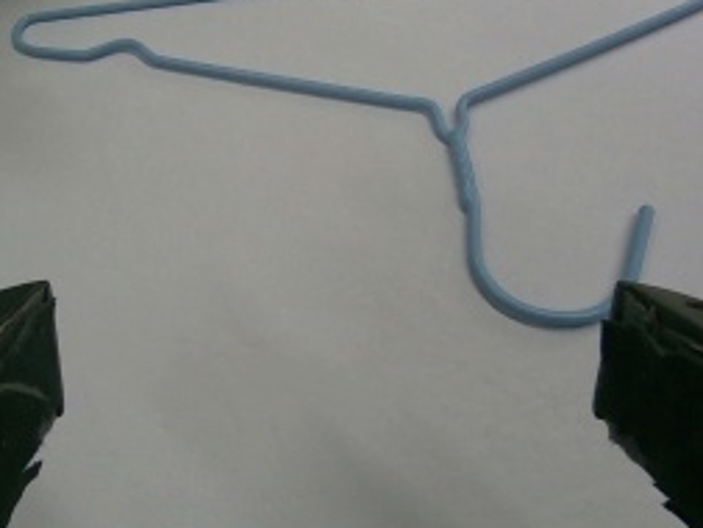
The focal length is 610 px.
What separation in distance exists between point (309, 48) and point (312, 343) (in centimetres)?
14.6

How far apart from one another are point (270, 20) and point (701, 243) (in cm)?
19.8

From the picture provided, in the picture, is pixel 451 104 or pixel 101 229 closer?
pixel 101 229

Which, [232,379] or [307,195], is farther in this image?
[307,195]

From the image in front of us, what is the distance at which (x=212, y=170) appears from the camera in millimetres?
227

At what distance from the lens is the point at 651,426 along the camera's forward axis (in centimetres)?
8.4

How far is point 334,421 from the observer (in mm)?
169

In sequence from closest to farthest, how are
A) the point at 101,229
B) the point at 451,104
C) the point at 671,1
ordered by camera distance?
the point at 101,229 < the point at 451,104 < the point at 671,1

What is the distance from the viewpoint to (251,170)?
22.6 cm

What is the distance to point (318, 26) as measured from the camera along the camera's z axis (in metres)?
0.278

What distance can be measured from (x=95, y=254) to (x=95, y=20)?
0.150 m

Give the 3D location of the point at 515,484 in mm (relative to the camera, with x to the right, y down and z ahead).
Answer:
(41, 56, 159)

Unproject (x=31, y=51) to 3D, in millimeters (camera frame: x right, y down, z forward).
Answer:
(-154, -103, 274)

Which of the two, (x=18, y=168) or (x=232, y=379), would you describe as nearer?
(x=232, y=379)

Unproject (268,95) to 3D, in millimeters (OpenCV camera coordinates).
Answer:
(-35, -70, 251)

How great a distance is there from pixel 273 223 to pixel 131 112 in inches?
3.57

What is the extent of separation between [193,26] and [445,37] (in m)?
0.117

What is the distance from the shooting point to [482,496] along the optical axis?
157mm

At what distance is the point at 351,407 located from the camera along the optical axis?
171 millimetres

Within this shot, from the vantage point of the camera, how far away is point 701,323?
79mm

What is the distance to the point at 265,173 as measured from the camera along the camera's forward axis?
22.5 centimetres

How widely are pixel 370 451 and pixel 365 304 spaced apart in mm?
47

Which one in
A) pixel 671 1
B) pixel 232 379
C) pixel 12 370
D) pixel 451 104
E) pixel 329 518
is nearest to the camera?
pixel 12 370
